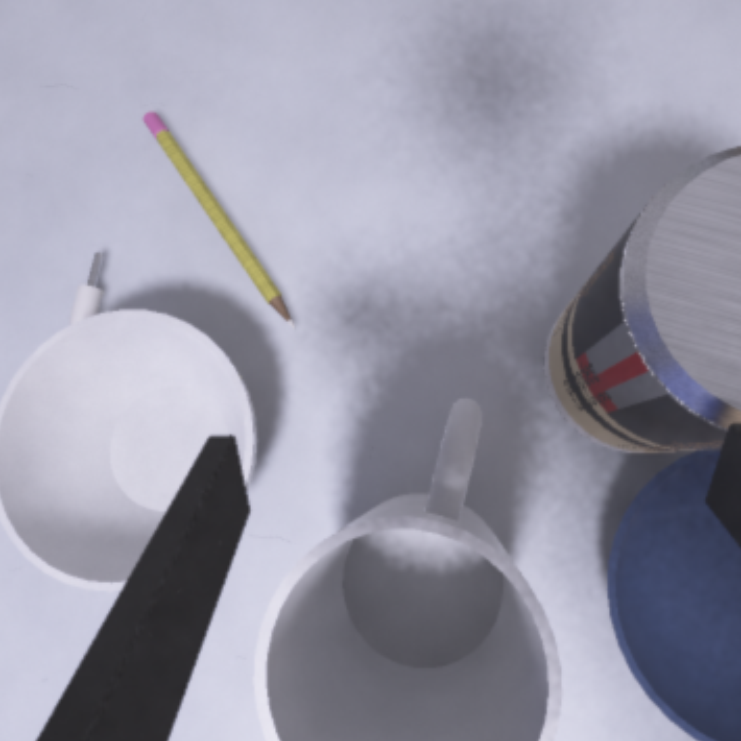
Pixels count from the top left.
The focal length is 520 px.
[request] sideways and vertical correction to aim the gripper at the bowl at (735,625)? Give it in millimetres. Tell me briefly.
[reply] Shift 116 millimeters to the right and 111 millimeters down.
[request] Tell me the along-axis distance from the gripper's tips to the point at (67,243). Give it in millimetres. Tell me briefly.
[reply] 175 millimeters more.
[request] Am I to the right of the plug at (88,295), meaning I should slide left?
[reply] yep
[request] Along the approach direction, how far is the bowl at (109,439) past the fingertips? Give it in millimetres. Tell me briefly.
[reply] About 110 millimeters along the axis.
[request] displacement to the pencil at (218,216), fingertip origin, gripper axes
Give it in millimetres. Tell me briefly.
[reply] Travel 102 millimeters to the left, 22 millimeters up and 167 millimeters forward.
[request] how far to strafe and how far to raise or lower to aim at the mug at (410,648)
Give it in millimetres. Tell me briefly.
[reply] It needs 12 millimeters to the left and 129 millimeters down.
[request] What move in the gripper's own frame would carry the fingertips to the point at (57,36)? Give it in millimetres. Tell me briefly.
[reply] 200 millimeters to the left, 101 millimeters up and 246 millimeters forward in the gripper frame.
